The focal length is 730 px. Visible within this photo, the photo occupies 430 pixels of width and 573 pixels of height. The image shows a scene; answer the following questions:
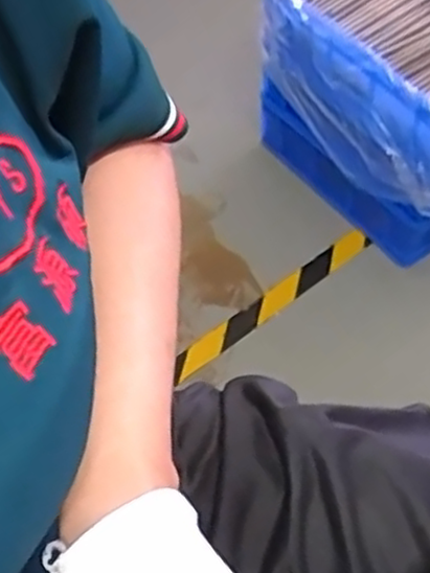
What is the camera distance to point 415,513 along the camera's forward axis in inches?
17.69

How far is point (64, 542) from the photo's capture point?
0.240m

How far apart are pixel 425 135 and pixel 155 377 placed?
0.840m

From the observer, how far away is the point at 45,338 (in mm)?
210

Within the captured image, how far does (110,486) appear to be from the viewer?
25.5cm

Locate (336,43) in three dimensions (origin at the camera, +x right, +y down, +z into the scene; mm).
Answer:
(171, -337, 1105)

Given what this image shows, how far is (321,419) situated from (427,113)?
66.8cm

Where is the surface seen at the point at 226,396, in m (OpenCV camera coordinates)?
(0.008, 0.075, 0.488)

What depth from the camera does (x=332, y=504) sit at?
1.468 feet

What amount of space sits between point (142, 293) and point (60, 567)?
121 millimetres

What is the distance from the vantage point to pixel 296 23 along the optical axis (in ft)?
3.721

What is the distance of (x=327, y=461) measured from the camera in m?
0.452

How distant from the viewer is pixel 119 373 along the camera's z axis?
0.284 m

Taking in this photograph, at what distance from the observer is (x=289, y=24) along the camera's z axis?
3.763 ft

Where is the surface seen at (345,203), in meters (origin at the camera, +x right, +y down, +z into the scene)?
(0.223, -0.136, 1.292)

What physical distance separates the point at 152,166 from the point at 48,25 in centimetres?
11.7
